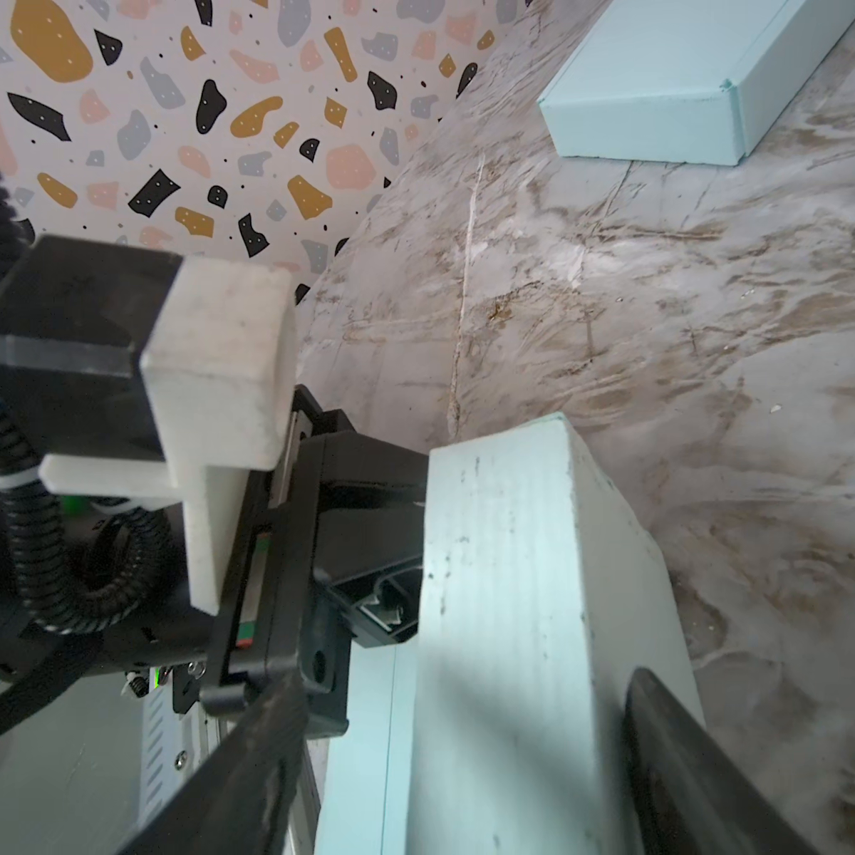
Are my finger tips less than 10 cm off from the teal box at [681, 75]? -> No.
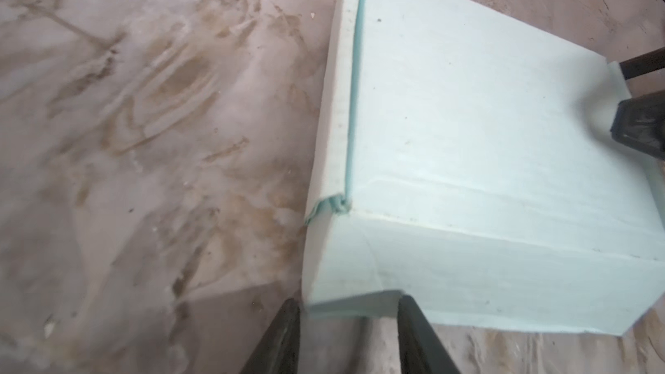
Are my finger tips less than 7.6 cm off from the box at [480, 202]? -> Yes.
